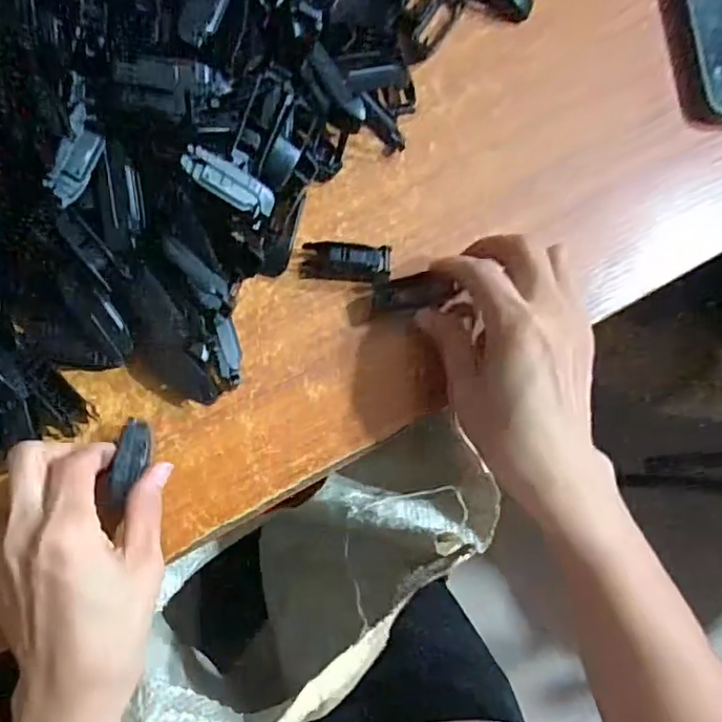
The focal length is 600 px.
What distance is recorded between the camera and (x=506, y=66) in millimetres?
422

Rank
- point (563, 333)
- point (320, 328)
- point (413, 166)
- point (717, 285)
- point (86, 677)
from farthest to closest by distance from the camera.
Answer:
point (717, 285)
point (413, 166)
point (320, 328)
point (563, 333)
point (86, 677)

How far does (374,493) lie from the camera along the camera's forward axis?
0.491 metres

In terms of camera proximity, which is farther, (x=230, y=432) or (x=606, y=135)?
(x=606, y=135)

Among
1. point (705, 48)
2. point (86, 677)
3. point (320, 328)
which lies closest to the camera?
point (86, 677)

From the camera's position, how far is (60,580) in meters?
0.213

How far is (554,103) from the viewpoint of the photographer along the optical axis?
42.0cm

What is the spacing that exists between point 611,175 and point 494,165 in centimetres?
7.4

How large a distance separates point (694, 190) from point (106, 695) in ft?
1.412

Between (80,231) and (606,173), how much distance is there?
30.9 centimetres

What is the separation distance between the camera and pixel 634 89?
435 millimetres

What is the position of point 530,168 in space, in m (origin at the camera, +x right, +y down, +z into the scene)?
(0.094, -0.107, 0.396)

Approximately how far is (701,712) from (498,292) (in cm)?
23.2

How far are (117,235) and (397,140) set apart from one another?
176mm

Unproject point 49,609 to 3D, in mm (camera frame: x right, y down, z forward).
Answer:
(-125, 99, 213)

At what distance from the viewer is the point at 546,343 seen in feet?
0.957

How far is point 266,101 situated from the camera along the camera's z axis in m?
0.331

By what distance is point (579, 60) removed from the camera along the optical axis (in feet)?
1.424

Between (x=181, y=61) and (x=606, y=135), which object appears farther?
(x=606, y=135)

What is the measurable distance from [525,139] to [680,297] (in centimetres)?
67.2

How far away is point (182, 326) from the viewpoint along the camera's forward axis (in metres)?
0.307

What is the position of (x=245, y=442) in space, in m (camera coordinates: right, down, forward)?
(-0.064, 0.045, 0.313)

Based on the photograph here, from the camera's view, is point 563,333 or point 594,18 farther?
point 594,18
